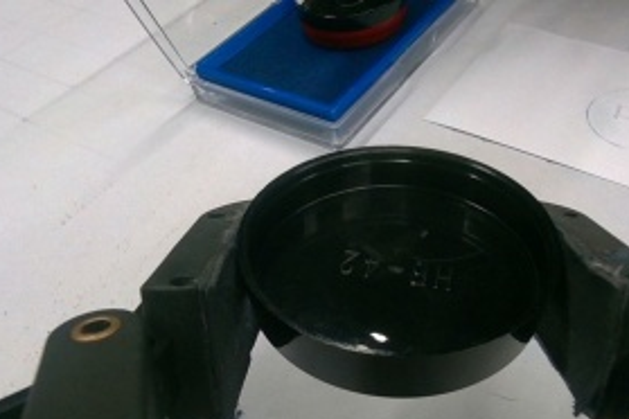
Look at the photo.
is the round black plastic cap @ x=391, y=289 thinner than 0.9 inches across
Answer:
no
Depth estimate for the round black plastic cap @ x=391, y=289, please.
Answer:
10.1 centimetres
